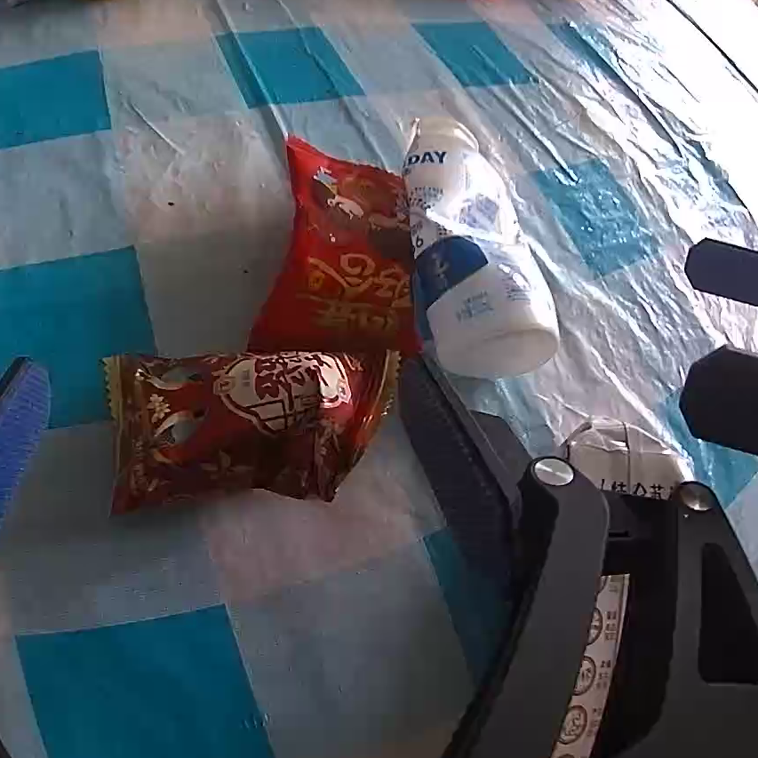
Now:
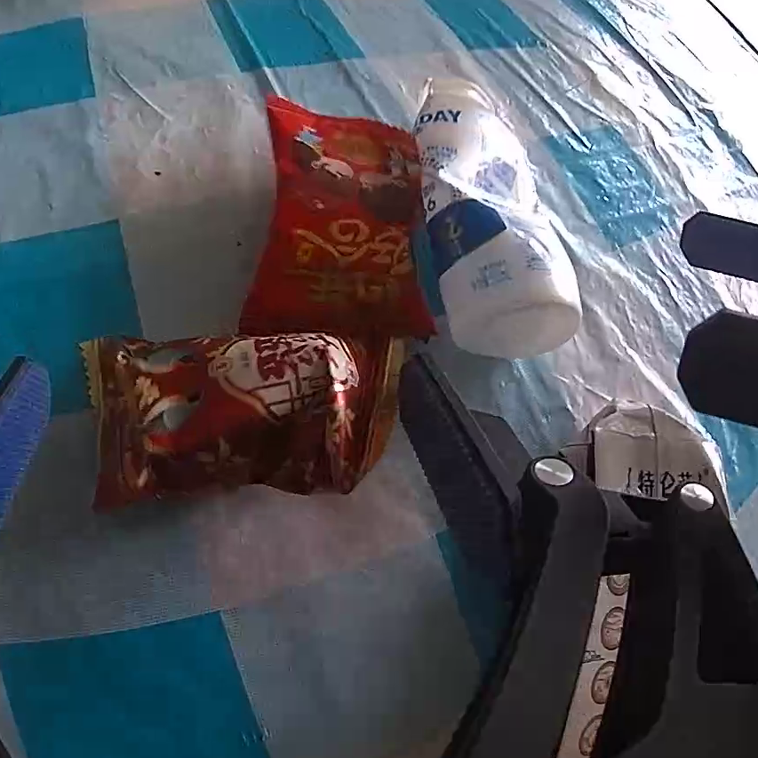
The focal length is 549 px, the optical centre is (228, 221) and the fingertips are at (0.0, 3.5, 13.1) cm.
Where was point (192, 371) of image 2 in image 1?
[199, 389]
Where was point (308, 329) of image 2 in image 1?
[308, 349]
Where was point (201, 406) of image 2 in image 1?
[205, 421]
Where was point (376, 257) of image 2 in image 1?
[379, 290]
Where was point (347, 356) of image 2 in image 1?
[340, 374]
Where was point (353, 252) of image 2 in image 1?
[359, 284]
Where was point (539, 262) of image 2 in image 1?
[519, 293]
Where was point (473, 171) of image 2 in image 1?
[457, 209]
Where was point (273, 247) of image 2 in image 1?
[286, 275]
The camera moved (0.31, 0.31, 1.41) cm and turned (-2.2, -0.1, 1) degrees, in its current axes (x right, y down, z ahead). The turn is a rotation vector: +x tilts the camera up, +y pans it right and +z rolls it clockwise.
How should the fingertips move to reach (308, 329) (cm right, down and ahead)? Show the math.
Match in image 1: (308, 349)
Lens distortion: small
Without the rotation = (308, 349) rotated by (2.2, 0.1, -1) degrees = (310, 326)
Shift in y = 326 - 329 = -3 px, too small to triangulate
Depth ≈ 13.8 cm
Right of the camera = (x - centre x) * depth / focal length = (308 - 228) * 13.8 / 549 = 2.0 cm
Down from the camera = (y - centre y) * depth / focal length = (329 - 221) * 13.8 / 549 = 2.7 cm
Offset = (right, down, depth) - fingertips = (2.0, 2.7, 13.8) - (0.0, 3.5, 13.1) = (2.0, -0.8, 0.7) cm
If I closed now, would that point be between the fingertips? maybe
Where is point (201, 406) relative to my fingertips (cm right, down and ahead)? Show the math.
Match in image 1: (205, 421)
Lens distortion: too large to triangulate
Depth ≈ 11.1 cm
Right of the camera ≈ -0.6 cm
Down from the camera ≈ 3.9 cm
Offset = (right, down, depth) - fingertips = (-0.6, 3.9, 11.1) - (0.0, 3.5, 13.1) = (-0.6, 0.4, -2.0) cm
If I closed now, would that point be between the fingertips? yes
